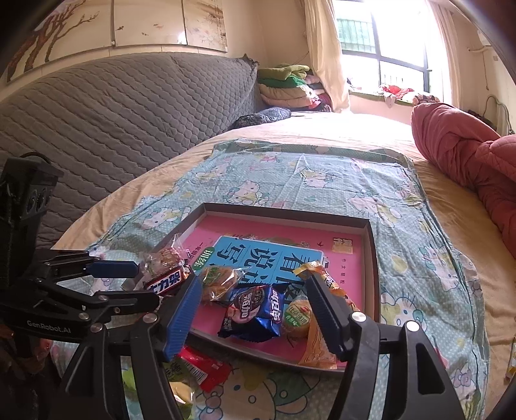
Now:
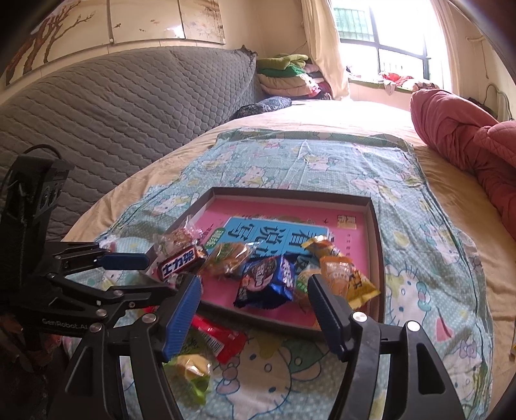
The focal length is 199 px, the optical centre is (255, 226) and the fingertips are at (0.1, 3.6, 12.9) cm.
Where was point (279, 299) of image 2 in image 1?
[265, 333]
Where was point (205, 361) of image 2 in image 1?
[188, 388]
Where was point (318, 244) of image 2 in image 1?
[311, 271]
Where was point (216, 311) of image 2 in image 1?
[201, 338]
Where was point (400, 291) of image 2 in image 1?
[395, 322]
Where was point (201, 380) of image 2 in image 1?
[184, 407]
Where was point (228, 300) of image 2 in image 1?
[213, 328]
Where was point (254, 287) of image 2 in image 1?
[239, 319]
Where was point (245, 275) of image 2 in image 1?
[231, 303]
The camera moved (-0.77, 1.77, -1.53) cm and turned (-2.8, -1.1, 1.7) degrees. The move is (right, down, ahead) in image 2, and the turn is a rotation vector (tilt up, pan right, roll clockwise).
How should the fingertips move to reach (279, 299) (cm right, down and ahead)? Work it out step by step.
In image 1: (265, 333)
Lens distortion: too large to triangulate
Depth: about 17.3 cm
Right of the camera: about 2.2 cm
Down from the camera: about 6.7 cm
From the fingertips = (right, down, depth) - fingertips = (2.2, 6.7, 17.3) - (0.1, 3.6, 12.9) = (2.1, 3.1, 4.4) cm
Between the fingers? no
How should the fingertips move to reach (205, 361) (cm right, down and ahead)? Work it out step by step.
In image 1: (188, 388)
Lens distortion: too large to triangulate
Depth: about 15.5 cm
Right of the camera: about -4.8 cm
Down from the camera: about 13.0 cm
From the fingertips = (right, down, depth) - fingertips = (-4.8, 13.0, 15.5) - (0.1, 3.6, 12.9) = (-4.9, 9.4, 2.6) cm
Between the fingers? no
